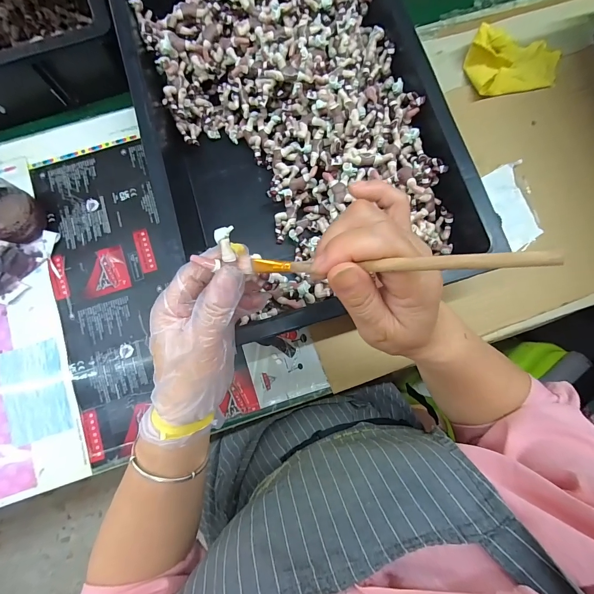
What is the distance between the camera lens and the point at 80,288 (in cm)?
38.6

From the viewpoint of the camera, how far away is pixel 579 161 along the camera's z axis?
0.398m

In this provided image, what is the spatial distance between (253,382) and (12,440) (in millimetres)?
279

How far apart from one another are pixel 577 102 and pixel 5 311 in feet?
2.564

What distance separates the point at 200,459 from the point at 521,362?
73.9cm

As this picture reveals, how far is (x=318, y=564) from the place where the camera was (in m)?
0.198

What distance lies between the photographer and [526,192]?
1.315 feet

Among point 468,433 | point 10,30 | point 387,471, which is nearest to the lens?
point 387,471

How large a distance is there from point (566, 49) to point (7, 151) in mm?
786

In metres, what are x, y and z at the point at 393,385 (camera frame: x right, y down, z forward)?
(0.156, 0.143, 0.508)

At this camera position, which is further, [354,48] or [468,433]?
[354,48]

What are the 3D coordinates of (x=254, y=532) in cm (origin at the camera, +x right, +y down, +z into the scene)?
(-3.1, 16.9, 22.4)

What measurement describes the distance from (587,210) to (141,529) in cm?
58.7

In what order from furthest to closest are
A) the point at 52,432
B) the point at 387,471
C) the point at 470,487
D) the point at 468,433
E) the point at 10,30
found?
1. the point at 10,30
2. the point at 52,432
3. the point at 468,433
4. the point at 387,471
5. the point at 470,487

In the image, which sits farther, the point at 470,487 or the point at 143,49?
the point at 143,49

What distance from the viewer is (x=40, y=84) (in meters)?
0.392

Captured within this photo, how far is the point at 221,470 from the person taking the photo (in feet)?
1.373

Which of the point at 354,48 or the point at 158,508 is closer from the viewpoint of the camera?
the point at 158,508

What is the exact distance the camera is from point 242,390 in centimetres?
36.9

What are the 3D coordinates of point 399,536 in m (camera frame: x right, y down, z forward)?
(0.065, 0.152, 0.199)

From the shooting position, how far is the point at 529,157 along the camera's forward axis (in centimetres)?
40.6

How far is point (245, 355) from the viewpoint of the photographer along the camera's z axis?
375 millimetres

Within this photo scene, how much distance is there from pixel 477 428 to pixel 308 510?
7.00 inches
